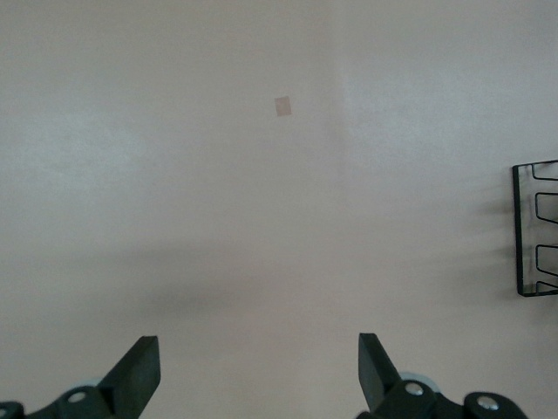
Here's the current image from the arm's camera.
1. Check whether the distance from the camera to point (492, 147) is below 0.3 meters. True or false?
false
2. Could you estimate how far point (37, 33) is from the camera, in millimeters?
Depth: 544 millimeters.
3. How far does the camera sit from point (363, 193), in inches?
Roughly 22.3 inches from the viewpoint.
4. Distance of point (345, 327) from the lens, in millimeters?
Roughly 591 millimeters from the viewpoint.
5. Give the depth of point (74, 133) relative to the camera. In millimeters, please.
561 millimeters, roughly.
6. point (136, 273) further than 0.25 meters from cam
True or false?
true
